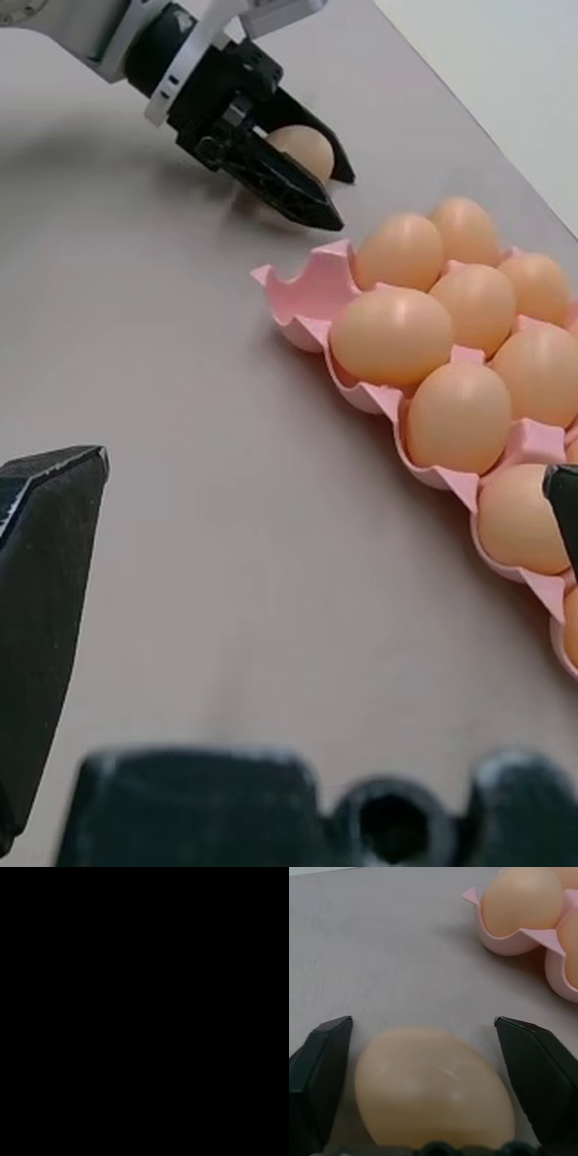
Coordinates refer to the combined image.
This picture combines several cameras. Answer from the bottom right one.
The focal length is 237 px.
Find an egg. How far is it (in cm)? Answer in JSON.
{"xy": [433, 1089], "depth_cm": 6.7}
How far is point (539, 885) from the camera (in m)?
0.104
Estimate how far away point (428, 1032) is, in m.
0.083
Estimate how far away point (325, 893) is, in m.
0.157
